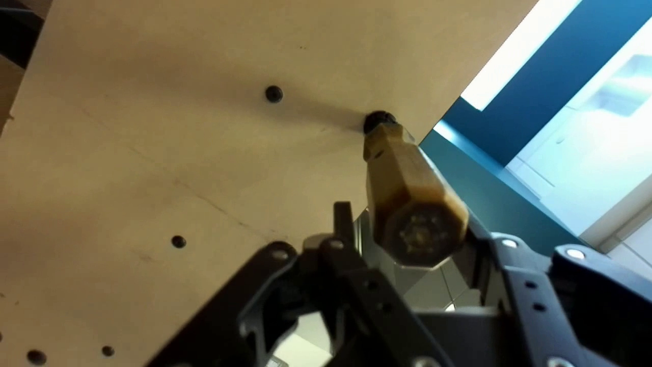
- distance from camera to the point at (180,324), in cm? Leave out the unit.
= 37.9
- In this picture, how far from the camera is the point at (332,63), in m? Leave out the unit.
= 0.284
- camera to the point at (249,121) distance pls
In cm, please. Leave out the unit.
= 30.0
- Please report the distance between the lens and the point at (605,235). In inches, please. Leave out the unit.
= 82.7
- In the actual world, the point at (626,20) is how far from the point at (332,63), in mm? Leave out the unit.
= 3141
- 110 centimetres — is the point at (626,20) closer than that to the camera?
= No.
